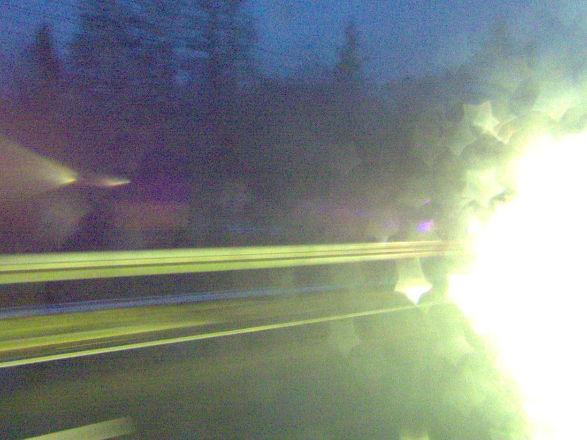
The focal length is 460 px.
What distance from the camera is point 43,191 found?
140 ft

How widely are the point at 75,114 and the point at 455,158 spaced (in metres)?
29.3

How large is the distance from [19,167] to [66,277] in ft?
141

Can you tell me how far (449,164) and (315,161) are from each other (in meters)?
11.7

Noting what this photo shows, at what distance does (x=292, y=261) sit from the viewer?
22.6 feet

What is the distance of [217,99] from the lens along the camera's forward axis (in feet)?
146

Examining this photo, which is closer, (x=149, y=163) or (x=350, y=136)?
(x=149, y=163)

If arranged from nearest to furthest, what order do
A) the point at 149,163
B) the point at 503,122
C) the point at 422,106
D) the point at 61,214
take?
the point at 149,163 → the point at 61,214 → the point at 422,106 → the point at 503,122

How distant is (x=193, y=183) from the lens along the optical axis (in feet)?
128

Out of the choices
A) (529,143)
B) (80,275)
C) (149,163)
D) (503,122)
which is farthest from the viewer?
(529,143)

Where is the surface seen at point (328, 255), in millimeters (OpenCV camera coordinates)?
(541, 528, 7212)

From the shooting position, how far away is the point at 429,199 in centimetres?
4011

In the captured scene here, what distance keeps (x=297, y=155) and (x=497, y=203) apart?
1943 cm

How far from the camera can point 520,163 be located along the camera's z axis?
4543cm

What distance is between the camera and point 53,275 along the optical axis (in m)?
5.10

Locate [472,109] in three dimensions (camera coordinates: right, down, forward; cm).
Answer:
(1905, -1137, 4942)

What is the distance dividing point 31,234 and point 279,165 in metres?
22.5

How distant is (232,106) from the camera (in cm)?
4318

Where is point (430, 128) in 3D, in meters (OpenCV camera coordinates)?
(11.69, -7.51, 39.43)

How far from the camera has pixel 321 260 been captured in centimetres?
716

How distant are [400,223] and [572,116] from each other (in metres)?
21.2

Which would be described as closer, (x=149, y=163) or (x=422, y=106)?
(x=149, y=163)

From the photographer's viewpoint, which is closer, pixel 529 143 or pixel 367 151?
pixel 367 151
